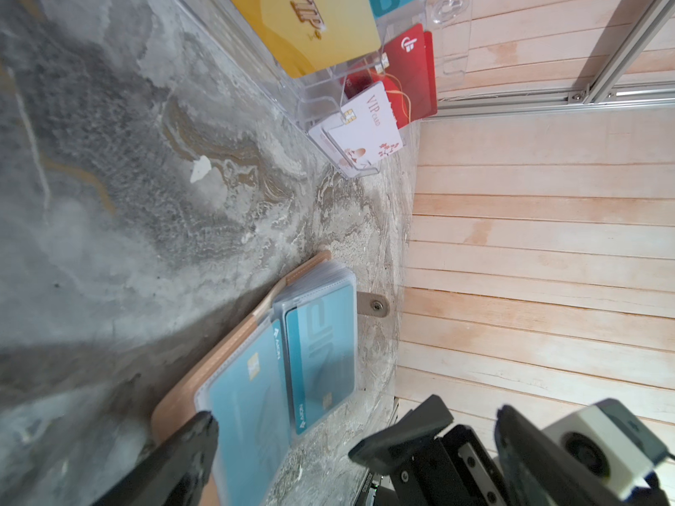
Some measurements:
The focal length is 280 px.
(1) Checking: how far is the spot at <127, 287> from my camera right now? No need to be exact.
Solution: 98 mm
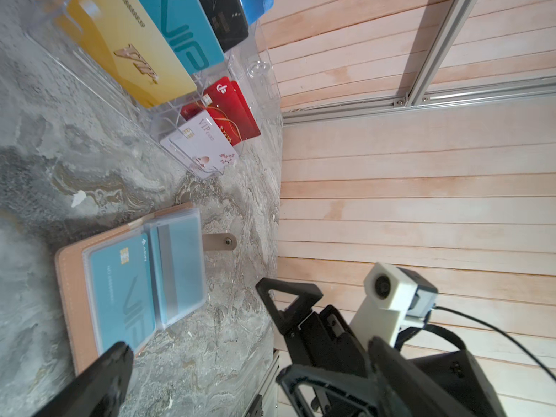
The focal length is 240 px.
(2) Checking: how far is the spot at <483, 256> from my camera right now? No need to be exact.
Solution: 714 mm
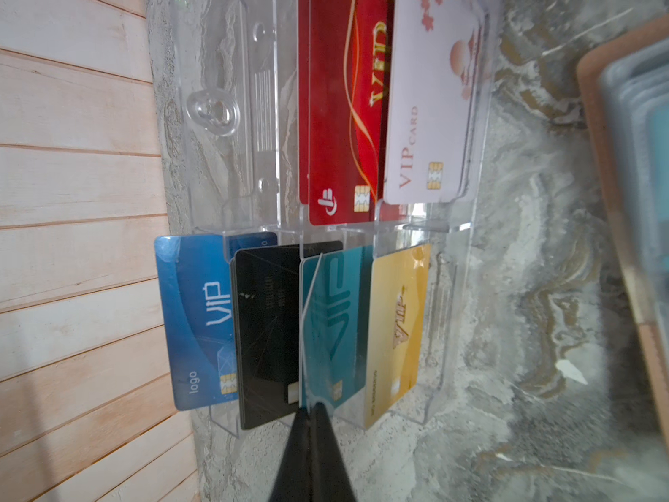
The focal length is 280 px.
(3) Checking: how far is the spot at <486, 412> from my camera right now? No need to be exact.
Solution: 168 mm
